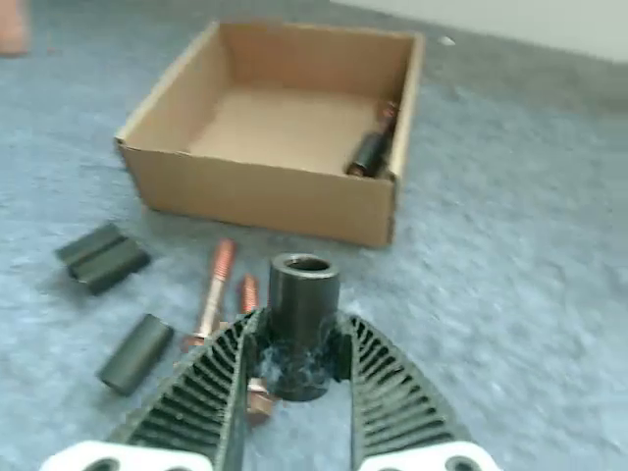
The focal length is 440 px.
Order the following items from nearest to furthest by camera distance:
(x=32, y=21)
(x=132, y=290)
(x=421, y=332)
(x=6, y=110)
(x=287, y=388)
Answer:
(x=287, y=388) → (x=421, y=332) → (x=132, y=290) → (x=6, y=110) → (x=32, y=21)

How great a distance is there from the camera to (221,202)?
0.25 meters

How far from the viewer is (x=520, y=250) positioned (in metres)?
0.24

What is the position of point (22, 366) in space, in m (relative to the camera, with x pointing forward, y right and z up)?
(0.208, -0.143, -0.061)

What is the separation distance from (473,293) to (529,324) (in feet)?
0.10

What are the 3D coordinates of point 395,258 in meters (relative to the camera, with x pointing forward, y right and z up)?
(0.243, 0.039, -0.012)

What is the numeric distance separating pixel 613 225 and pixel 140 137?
274mm

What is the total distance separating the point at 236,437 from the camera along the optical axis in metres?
0.09

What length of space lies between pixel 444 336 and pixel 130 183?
8.47 inches

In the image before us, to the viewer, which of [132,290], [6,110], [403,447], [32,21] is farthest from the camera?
[32,21]

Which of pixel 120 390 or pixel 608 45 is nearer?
pixel 120 390

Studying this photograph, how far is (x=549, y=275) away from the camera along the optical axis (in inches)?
9.16

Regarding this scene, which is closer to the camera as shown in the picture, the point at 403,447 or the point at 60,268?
the point at 403,447

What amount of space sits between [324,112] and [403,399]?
0.891 ft

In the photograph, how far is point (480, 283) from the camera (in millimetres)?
231

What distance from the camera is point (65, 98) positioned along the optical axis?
359 millimetres

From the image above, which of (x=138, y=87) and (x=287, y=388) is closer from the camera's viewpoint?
(x=287, y=388)

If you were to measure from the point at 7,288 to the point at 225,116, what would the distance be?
0.584ft

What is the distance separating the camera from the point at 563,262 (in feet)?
0.78

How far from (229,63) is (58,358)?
0.788 feet

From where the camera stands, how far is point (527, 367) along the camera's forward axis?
200mm

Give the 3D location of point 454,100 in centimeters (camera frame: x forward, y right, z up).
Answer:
(33.9, 9.9, 10.4)

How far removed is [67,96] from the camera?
14.17 inches
